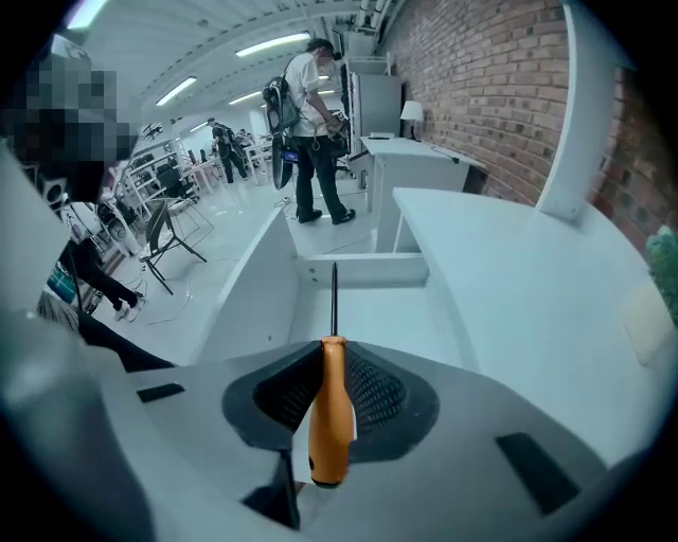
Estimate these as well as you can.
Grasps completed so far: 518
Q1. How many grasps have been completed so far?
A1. So far, 518 grasps have been completed.

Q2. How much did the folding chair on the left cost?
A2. Can't tell from the photo.

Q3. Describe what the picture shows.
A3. A gripper holds an orange-handled screwdriver over a white open compartment in a bright room with a brick wall, white furniture and several people in the background.

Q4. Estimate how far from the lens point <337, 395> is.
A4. Roughly 9.1 cm.

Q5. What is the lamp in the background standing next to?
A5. A brick wall.

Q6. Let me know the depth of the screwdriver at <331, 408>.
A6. Roughly 8.8 cm.

